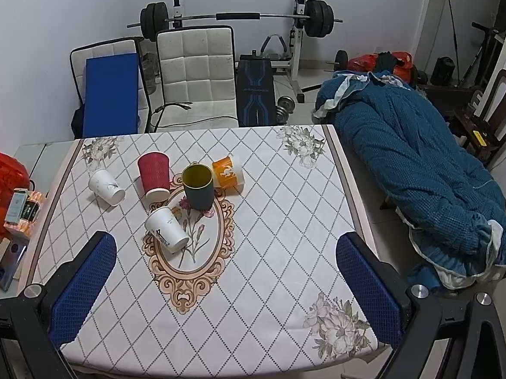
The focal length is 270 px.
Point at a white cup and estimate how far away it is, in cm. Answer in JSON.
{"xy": [105, 187], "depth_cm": 62.3}
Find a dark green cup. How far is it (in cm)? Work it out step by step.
Position in the image: (198, 187)
Opposite edges: (193, 163), (206, 210)
Size in the image = sqrt((206 - 193)**2 + (210 - 163)**2) = 49 px
Actual size ~ 11.8 cm
Depth = focal length * actual size / size in the image = 270 * 11.8 / 49 = 65.0 cm
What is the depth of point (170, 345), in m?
0.417
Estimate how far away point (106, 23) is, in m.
1.600
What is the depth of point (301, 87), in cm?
229.2
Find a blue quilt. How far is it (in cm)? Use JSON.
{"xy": [414, 167], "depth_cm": 109.5}
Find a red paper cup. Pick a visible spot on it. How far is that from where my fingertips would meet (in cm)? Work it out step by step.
Where the fingertips would meet: pixel (227, 230), depth ~ 12.9 cm
Red paper cup: pixel (154, 176), depth ~ 63.7 cm
Ahead = object depth - fingertip depth = 63.7 - 12.9 = 50.8 cm
Right of the fingertips ~ -17.3 cm
Down from the fingertips ~ 1.0 cm
Distance = sqrt(ahead**2 + right**2 + down**2) = sqrt(50.8**2 + (-17.3)**2 + 1.0**2) = 53.7 cm
